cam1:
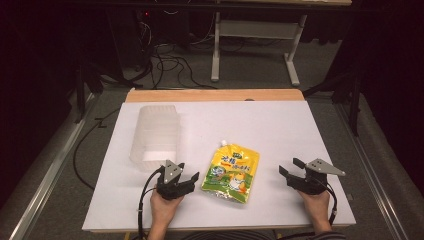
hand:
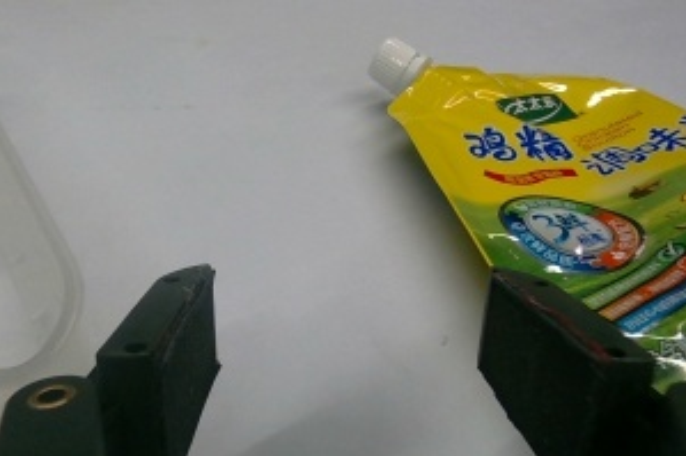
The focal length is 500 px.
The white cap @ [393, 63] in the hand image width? 2.1cm.
